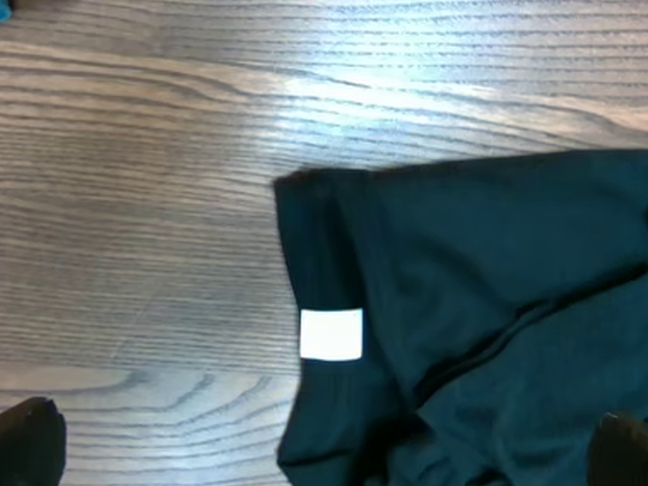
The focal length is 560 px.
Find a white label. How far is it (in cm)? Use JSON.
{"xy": [330, 332], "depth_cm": 29.7}
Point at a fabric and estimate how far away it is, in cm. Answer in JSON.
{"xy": [585, 284], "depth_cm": 30.5}
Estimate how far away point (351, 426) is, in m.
0.311
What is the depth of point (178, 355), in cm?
29.7
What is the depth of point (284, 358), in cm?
30.4
